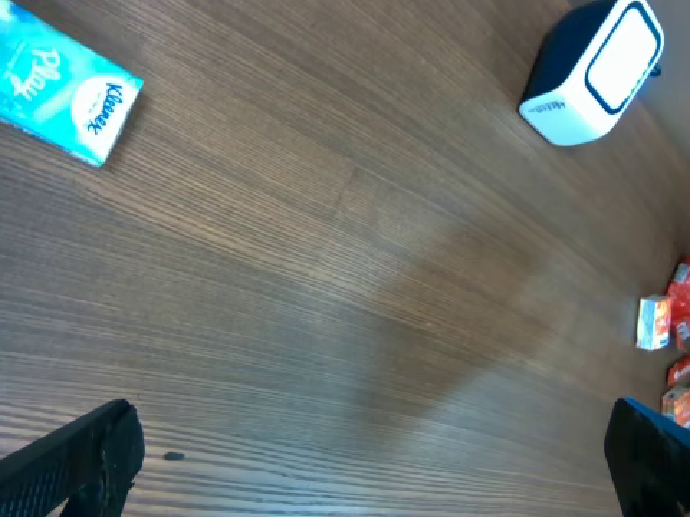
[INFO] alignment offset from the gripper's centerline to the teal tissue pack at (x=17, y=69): left by 7 in, up by 2 in
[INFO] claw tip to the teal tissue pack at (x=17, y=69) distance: 10 in
